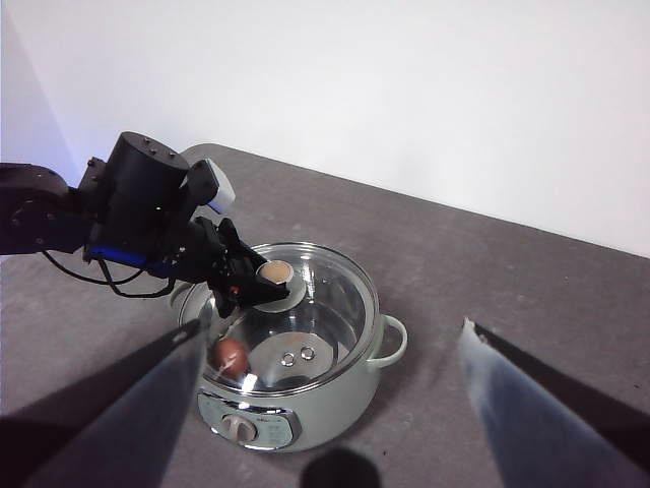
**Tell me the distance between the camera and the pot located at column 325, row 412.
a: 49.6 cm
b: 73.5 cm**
a

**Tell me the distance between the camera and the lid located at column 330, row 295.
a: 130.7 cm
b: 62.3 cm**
b

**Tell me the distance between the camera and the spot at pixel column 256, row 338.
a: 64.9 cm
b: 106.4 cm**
a

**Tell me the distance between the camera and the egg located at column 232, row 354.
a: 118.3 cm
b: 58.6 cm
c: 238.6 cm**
b

